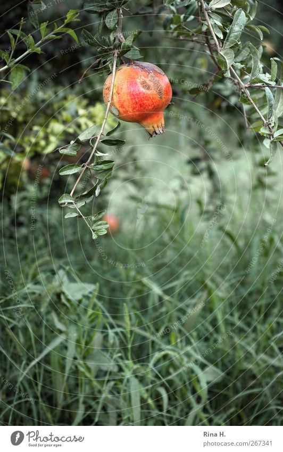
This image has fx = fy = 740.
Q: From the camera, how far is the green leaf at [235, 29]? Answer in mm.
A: 934 mm
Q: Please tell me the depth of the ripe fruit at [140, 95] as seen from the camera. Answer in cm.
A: 90.2 cm
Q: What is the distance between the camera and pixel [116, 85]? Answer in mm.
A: 911 mm
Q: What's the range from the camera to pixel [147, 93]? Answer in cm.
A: 90.3 cm
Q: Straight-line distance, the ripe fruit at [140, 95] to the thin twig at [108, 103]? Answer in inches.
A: 1.6 in
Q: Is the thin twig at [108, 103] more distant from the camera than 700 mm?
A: yes
